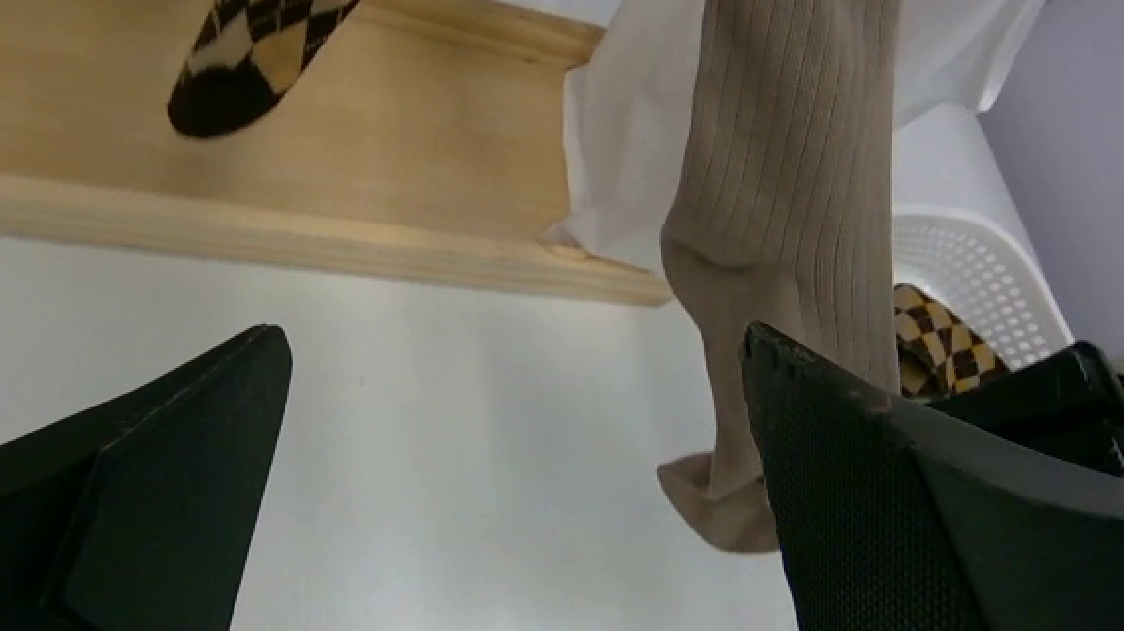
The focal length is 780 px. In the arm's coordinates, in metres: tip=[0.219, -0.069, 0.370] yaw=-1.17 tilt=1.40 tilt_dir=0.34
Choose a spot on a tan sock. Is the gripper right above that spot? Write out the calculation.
Tan sock: pixel (788, 184)
Going straight down, the gripper lands at: (282, 563)
Error right in the picture ~ 0.114 m
Error up in the picture ~ 0.086 m
Picture right, in the arm's axes = (cos(yaw), sin(yaw)) = (cos(-1.17), sin(-1.17)) = (0.390, -0.921)
Picture up, in the arm's axes = (-sin(yaw), cos(yaw)) = (0.921, 0.390)
Move = error right * picture right + error up * picture up = 0.114 * (0.390, -0.921) + 0.086 * (0.921, 0.390) = (0.124, -0.071) m
New position = tip + move = (0.219, -0.069) + (0.124, -0.071) = (0.343, -0.140) m
Length of the move = sqrt(0.124**2 + (-0.071)**2) = 0.143 m
Lined up (within 0.02 m)? 0.143 >= 0.02, so no
